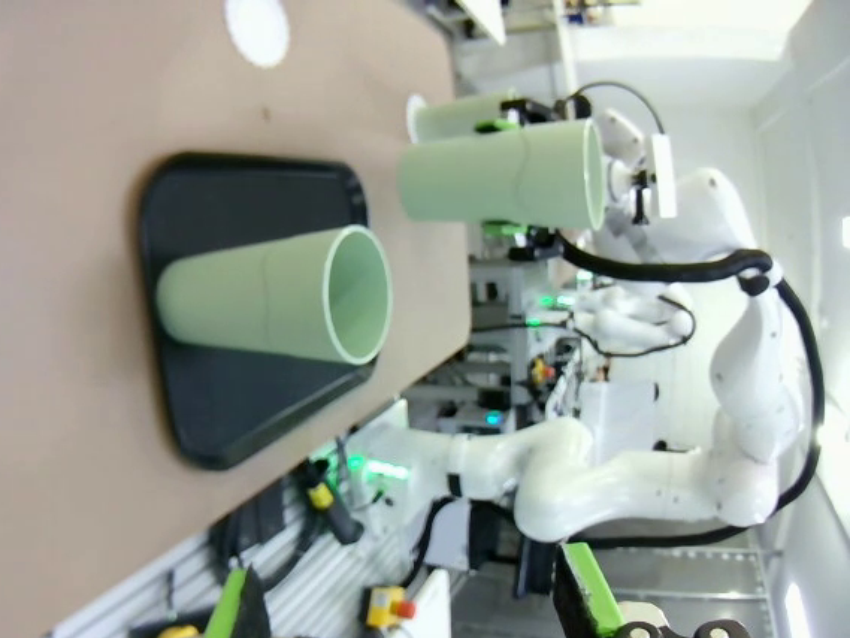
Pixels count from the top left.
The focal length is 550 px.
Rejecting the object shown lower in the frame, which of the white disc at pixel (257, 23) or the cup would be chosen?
The white disc

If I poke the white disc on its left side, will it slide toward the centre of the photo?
Yes

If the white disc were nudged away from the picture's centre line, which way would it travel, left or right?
Left

